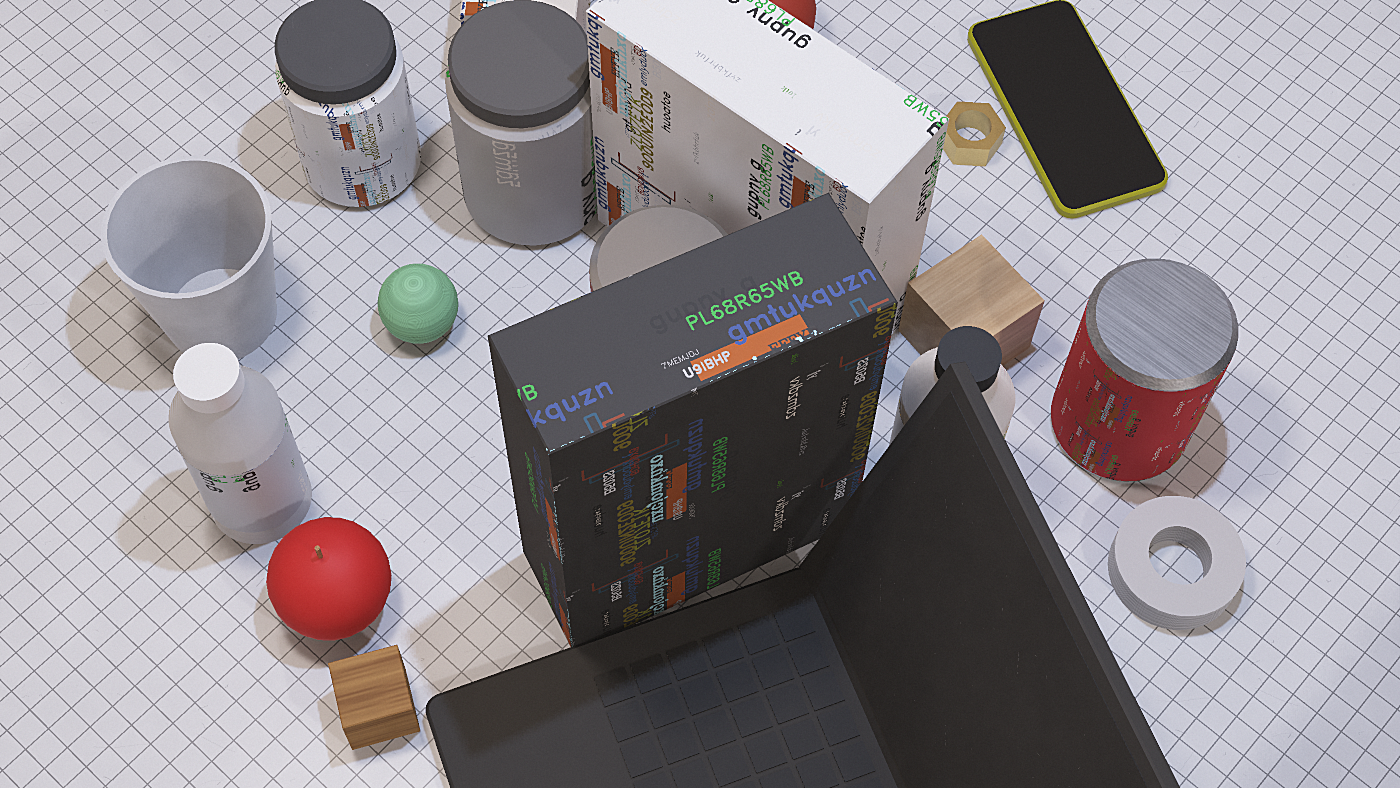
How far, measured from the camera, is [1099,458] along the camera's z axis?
1.030m

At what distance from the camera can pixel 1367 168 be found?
1.143 m

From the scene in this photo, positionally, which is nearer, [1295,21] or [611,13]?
[611,13]

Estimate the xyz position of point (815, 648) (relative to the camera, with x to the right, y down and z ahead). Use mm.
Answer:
(57, 126, 990)

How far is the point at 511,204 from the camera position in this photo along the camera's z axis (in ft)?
3.512

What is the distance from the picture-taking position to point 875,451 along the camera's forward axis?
3.464ft

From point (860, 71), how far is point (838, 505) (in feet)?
0.711

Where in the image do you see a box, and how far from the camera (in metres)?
[756,124], 0.926 metres

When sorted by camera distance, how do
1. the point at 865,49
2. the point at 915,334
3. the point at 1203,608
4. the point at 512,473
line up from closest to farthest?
the point at 512,473 < the point at 1203,608 < the point at 915,334 < the point at 865,49

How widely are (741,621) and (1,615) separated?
14.64 inches

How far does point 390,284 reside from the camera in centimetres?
105.5

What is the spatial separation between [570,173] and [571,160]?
0.011 metres

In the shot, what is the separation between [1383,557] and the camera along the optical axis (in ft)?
3.383

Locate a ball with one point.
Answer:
(417, 303)

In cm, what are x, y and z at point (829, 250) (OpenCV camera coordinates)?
(5.5, -6.1, 84.6)

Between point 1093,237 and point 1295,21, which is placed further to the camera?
point 1295,21

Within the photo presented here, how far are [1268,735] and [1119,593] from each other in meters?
0.099

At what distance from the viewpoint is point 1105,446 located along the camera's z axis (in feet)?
3.339

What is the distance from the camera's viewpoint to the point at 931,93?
1164 mm
